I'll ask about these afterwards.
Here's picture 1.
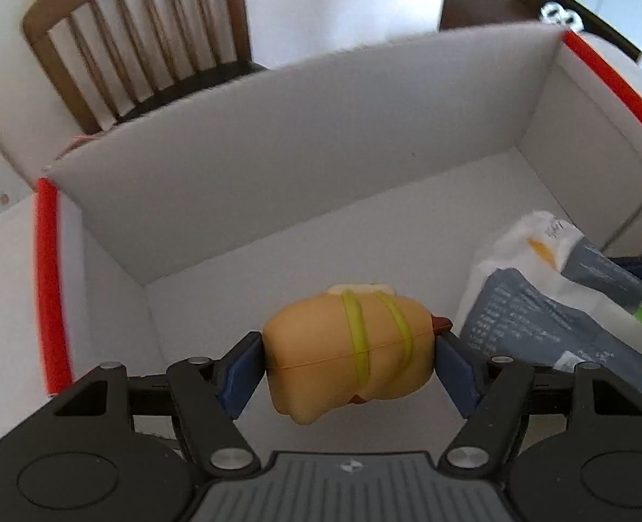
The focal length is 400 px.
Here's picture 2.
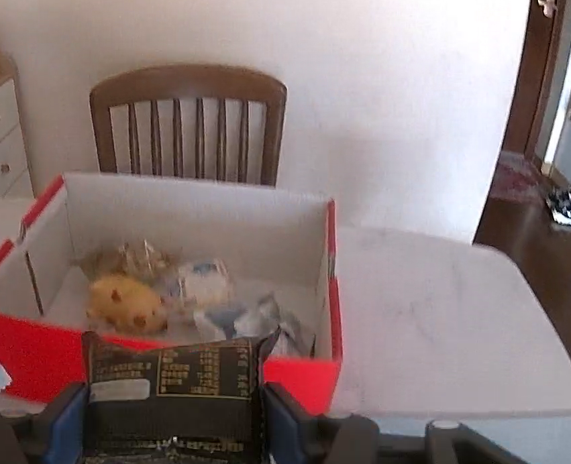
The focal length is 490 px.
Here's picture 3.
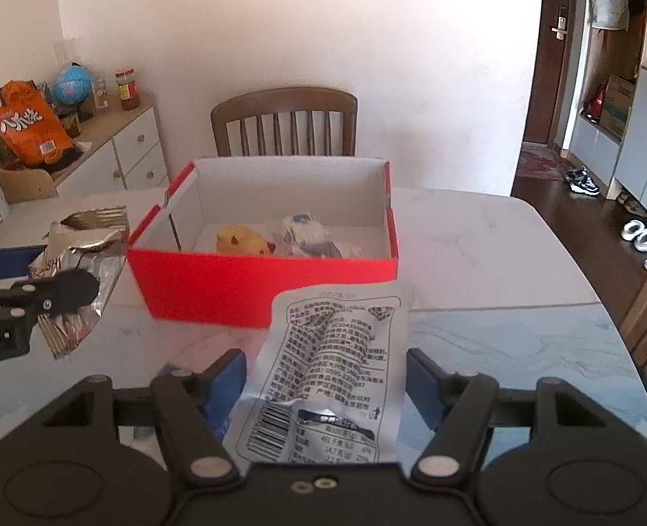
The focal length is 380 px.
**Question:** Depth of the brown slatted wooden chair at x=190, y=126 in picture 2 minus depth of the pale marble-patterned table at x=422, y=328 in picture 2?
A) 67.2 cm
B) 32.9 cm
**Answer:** A)

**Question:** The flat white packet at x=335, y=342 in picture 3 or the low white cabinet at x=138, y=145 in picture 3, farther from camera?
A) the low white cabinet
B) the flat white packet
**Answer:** A)

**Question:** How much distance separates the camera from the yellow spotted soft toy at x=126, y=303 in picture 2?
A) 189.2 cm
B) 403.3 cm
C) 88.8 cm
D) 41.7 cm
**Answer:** D)

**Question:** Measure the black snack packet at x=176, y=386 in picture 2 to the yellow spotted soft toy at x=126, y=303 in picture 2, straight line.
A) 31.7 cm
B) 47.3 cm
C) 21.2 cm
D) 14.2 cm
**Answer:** A)

